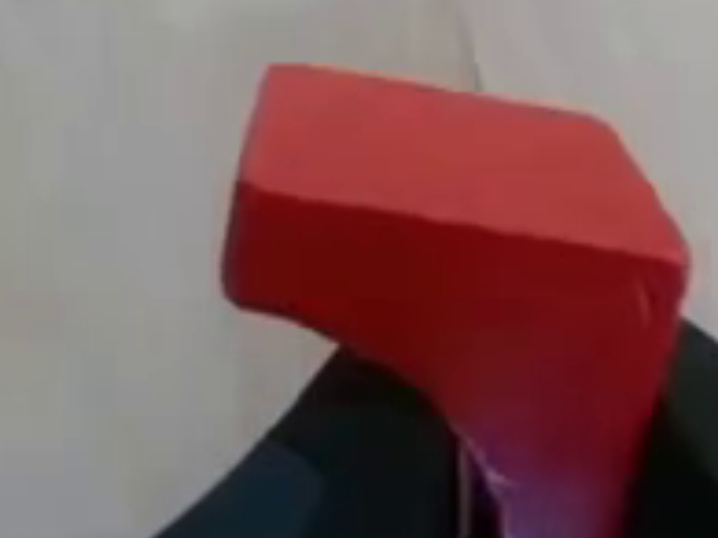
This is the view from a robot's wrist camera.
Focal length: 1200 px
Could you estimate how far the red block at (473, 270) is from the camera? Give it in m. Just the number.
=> 0.078
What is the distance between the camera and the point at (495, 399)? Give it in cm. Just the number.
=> 8.2
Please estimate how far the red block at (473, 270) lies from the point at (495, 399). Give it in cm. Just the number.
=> 1.0
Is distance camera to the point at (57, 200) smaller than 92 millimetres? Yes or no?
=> no
